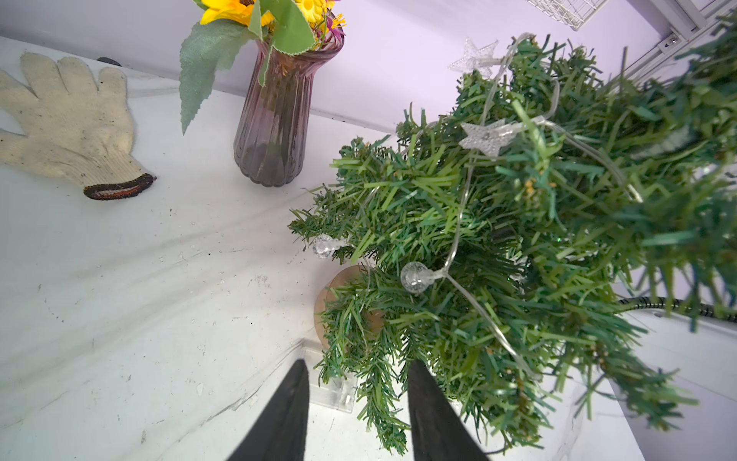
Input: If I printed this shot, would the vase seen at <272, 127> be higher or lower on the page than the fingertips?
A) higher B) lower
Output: A
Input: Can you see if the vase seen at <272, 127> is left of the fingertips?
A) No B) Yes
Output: B
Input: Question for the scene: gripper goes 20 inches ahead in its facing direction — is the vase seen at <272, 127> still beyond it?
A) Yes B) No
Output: B
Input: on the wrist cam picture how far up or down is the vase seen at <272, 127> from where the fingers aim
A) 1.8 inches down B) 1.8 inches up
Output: B
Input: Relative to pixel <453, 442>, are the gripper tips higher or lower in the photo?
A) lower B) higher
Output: B
